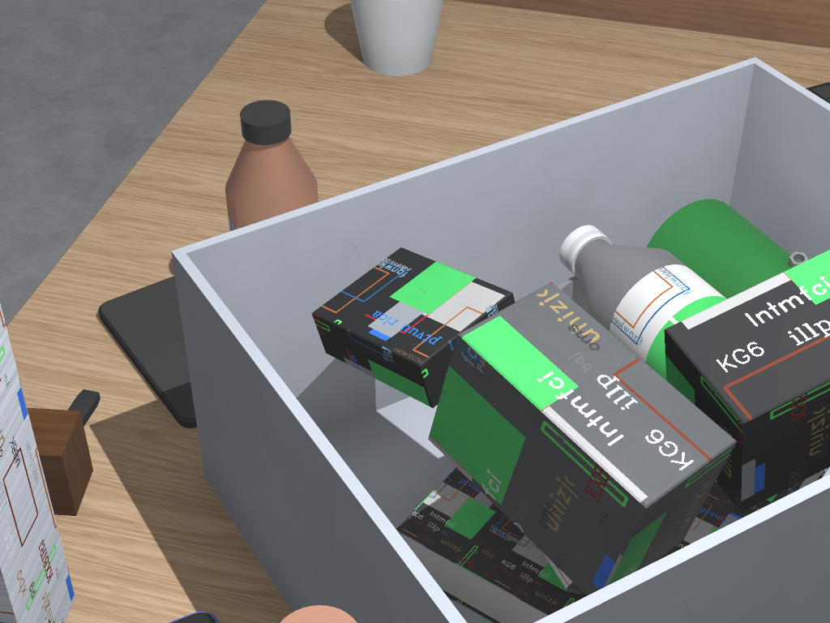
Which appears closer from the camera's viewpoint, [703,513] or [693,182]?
[703,513]

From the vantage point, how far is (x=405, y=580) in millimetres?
556

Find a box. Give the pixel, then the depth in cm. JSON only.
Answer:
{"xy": [406, 321], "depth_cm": 69.0}

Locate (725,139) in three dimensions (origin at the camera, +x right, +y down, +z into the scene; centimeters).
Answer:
(20.2, -11.2, 88.8)

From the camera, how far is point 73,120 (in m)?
2.298

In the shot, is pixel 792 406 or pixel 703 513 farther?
pixel 703 513

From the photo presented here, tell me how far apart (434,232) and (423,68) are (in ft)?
1.411

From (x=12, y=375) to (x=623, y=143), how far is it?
1.310ft

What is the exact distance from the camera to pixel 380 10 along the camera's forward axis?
1.137 meters

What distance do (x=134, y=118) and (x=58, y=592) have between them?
167.2cm

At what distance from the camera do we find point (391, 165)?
1.079m

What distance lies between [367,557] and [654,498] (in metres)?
0.126

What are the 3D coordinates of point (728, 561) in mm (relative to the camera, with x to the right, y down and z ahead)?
(131, 105, 571)

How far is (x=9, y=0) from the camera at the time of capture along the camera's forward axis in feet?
8.652

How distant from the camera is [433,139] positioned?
1108mm

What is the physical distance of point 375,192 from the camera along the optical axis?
0.755 meters

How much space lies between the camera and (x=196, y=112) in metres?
1.142

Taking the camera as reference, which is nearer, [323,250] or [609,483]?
[609,483]
